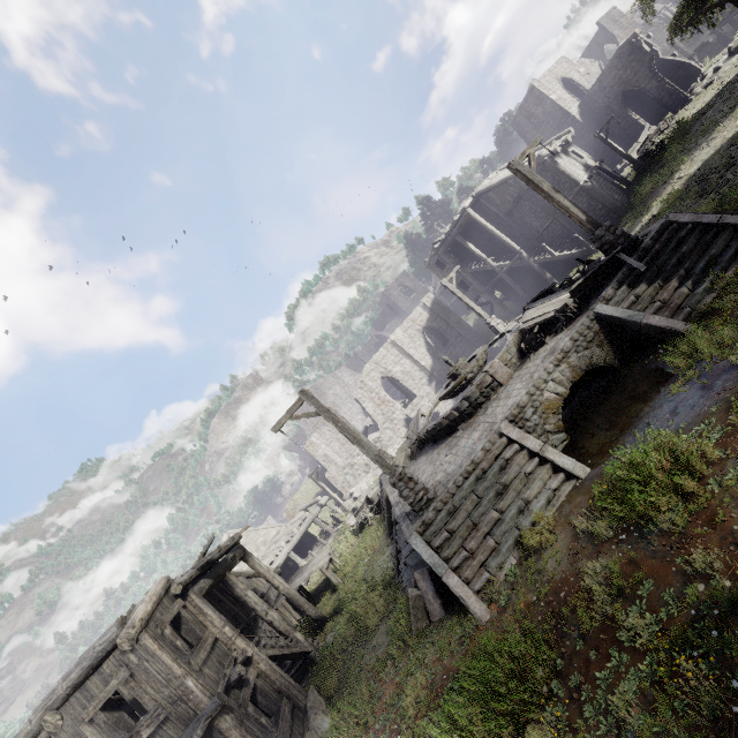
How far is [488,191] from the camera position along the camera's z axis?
28.7m

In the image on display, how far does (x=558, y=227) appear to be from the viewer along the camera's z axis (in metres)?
27.0

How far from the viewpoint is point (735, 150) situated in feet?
51.6

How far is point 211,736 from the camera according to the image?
8398 millimetres

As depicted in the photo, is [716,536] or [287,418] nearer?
[716,536]

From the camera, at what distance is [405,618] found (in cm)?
934

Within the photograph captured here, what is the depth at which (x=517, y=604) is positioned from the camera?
7070 mm

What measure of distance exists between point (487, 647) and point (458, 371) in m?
10.5

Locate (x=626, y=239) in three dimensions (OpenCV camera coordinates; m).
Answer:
(7.98, -4.02, 11.42)

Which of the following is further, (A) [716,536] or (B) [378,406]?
(B) [378,406]

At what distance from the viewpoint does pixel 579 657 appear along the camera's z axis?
521cm

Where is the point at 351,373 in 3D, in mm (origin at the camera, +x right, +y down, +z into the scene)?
(-2744, 620, 56656)

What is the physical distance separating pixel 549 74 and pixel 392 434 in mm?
36764

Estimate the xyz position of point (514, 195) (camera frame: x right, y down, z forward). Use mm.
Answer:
(10933, -13007, 27656)

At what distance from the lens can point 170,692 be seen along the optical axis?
28.1 ft

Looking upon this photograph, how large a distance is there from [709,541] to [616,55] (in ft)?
130

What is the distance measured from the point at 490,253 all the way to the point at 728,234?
22918 mm

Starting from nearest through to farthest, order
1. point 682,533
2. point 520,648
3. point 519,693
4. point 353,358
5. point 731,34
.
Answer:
point 682,533 → point 519,693 → point 520,648 → point 731,34 → point 353,358

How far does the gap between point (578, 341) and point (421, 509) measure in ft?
20.7

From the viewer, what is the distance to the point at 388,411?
1417 inches

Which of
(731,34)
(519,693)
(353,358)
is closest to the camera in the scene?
(519,693)

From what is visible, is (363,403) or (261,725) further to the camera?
(363,403)

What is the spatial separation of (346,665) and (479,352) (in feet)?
38.6
